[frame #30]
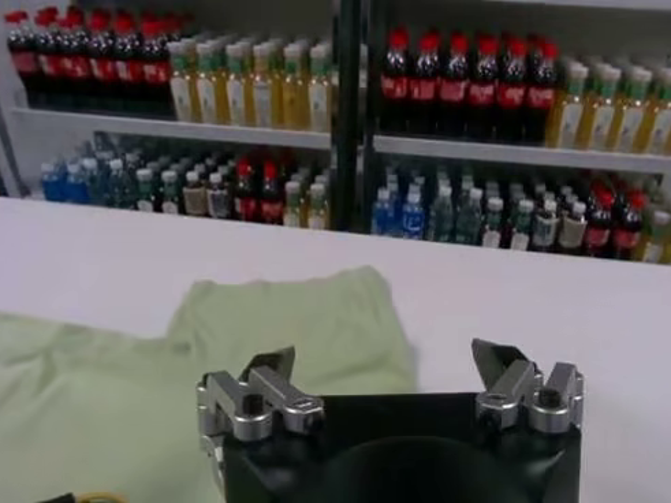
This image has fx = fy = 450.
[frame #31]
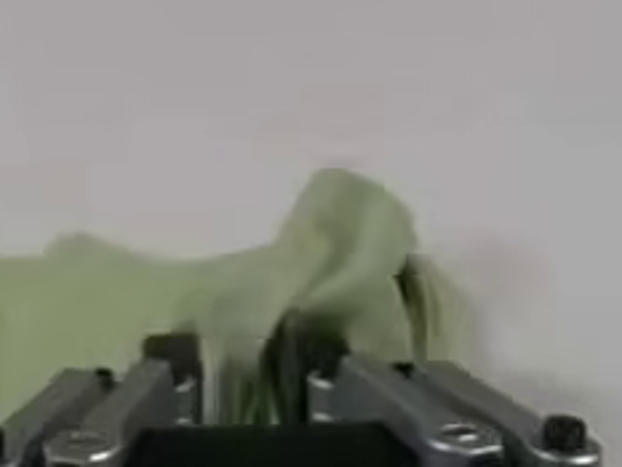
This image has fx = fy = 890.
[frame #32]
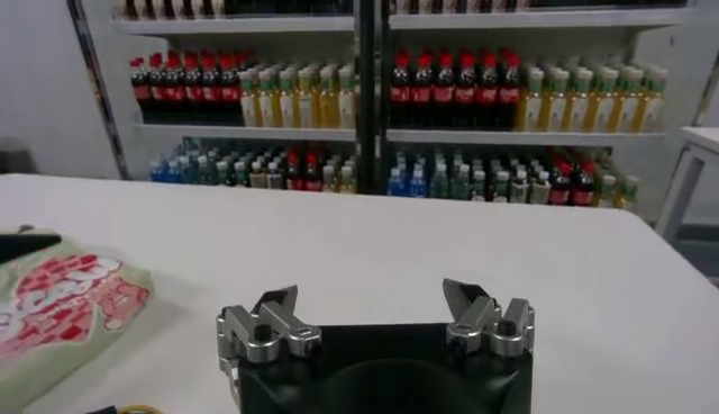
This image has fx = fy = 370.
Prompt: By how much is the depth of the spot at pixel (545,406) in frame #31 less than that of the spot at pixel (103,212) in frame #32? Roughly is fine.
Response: 30 cm

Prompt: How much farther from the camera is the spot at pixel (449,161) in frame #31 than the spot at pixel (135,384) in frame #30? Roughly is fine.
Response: 10 cm

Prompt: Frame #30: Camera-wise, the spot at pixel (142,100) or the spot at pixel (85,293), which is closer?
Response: the spot at pixel (85,293)

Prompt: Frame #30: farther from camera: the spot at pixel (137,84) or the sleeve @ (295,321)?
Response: the spot at pixel (137,84)

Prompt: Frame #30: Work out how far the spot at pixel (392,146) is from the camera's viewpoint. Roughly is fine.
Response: 114 cm

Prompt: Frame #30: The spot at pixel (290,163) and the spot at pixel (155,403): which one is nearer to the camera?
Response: the spot at pixel (155,403)

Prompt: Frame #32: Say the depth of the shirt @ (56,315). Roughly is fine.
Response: 33 cm

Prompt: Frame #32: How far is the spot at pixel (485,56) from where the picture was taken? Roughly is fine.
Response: 121 cm

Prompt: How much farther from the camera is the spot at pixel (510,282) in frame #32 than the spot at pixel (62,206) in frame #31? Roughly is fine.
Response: 6 cm

